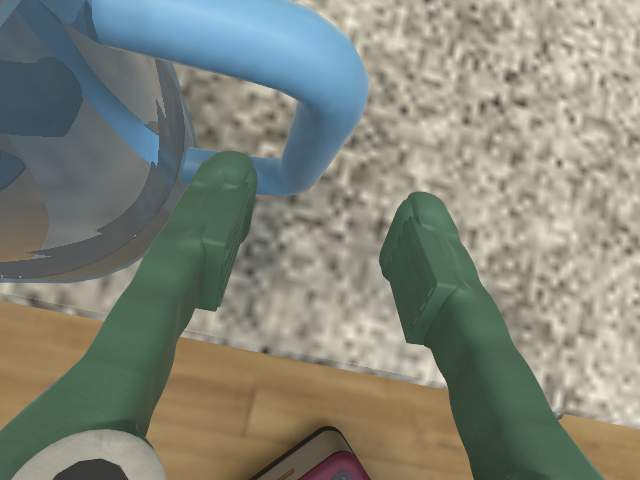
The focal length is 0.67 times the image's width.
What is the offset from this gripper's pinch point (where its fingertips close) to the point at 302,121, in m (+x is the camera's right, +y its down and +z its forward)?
(-0.005, -0.021, -0.030)

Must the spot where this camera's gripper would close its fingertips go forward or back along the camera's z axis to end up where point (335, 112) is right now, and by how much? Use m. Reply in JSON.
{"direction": "back", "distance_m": 0.044}

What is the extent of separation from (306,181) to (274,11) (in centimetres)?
7.7

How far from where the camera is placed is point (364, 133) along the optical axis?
244 mm

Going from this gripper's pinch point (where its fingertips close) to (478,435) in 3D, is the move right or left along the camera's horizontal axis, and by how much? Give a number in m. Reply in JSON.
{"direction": "right", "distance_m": 0.030}

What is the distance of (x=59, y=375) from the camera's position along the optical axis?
1.015m

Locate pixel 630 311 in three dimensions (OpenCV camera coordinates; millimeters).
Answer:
(185, 43, 261)

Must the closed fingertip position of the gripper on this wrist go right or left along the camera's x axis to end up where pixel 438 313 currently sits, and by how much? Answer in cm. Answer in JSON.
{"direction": "right", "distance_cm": 2.9}

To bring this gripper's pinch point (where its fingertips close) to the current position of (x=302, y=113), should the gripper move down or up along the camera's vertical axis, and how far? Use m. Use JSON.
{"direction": "up", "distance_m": 0.022}

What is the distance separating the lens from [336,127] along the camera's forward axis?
0.099 m

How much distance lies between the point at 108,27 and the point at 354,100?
4.7 cm

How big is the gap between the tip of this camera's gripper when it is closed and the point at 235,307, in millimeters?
106

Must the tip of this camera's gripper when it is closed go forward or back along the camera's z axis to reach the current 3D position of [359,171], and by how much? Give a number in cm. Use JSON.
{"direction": "forward", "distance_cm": 10.5}

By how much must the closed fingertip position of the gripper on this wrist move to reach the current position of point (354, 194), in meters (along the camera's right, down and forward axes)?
(0.018, -0.018, 0.103)

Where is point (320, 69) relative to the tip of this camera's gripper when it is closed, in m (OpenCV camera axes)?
(-0.001, -0.024, -0.055)

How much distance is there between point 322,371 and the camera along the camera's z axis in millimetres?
1117

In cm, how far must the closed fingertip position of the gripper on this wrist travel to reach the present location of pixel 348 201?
10.4

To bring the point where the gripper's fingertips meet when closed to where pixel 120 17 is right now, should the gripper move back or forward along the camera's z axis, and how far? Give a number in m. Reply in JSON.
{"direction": "back", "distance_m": 0.063}

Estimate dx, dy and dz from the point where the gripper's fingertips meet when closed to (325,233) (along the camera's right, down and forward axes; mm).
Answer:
(2, 4, 99)
